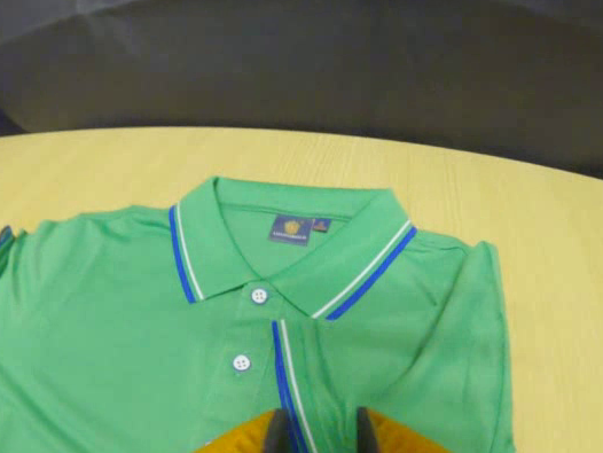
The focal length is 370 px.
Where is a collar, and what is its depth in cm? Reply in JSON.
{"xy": [328, 279], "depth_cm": 23.0}
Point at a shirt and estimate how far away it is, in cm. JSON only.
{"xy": [145, 322], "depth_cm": 20.6}
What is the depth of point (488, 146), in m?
0.353
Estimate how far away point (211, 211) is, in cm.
26.4
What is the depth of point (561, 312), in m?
0.211
